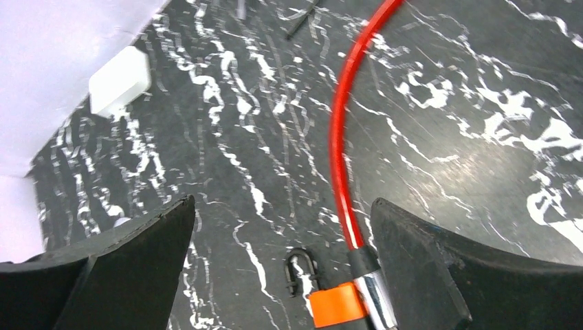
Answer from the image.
Q1. How far must I push the gripper forward so the fingertips line up with the white box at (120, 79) in cm?
A1. approximately 30.1cm

Q2. Is the white box to the gripper's left or to its right?
A2. left

Q3. Is the orange block left or right of the gripper, and by how much in cm?
A3. 4.1cm to the right

